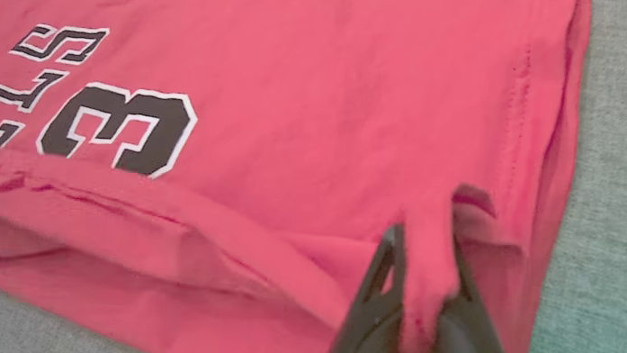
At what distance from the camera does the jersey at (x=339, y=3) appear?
Approximately 19.5 cm
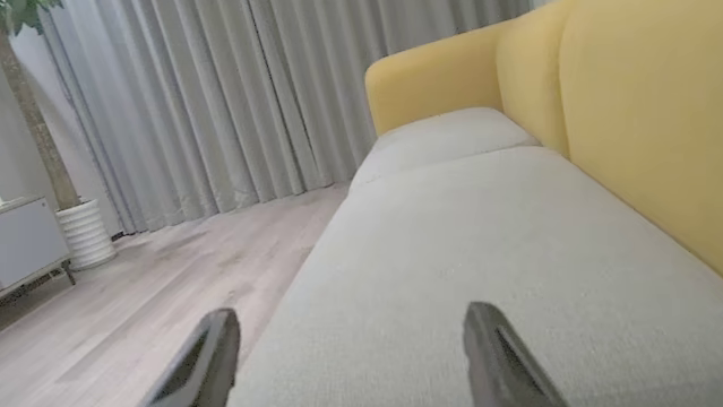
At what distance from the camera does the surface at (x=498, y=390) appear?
Approximately 8.5 cm
